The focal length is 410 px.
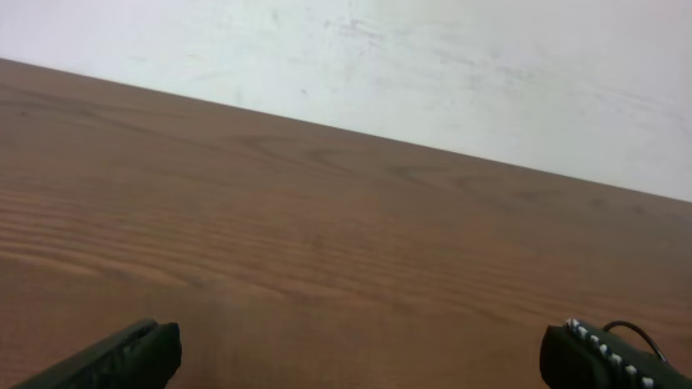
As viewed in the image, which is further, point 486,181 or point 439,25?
point 486,181

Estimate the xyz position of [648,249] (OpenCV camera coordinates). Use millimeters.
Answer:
(413, 76, 529)

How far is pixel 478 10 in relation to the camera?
530 millimetres

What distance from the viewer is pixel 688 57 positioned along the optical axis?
0.577 m

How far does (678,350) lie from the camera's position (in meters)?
0.371

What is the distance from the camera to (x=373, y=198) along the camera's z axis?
0.465 m

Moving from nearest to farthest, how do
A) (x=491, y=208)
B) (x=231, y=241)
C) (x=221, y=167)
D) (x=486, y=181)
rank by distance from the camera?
(x=231, y=241), (x=221, y=167), (x=491, y=208), (x=486, y=181)

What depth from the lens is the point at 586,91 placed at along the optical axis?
23.35 inches

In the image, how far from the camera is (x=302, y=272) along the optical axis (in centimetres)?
34.3

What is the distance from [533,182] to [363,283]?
40.0 cm

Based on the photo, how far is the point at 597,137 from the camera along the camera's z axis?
632 millimetres

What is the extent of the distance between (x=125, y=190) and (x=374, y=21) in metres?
0.361

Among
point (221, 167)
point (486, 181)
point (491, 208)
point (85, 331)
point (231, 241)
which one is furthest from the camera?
point (486, 181)

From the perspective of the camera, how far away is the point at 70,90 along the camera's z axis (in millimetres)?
504

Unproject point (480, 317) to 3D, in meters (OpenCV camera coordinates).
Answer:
(0.118, 0.107, 0.347)

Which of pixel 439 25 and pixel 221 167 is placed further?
pixel 439 25

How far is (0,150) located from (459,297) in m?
0.439

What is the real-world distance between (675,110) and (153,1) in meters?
0.773

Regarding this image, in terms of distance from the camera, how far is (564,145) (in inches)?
24.98

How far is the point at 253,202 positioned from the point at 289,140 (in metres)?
0.153

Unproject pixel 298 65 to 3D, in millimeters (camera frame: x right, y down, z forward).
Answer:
(-63, -174, 552)

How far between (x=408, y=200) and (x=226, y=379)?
0.967ft
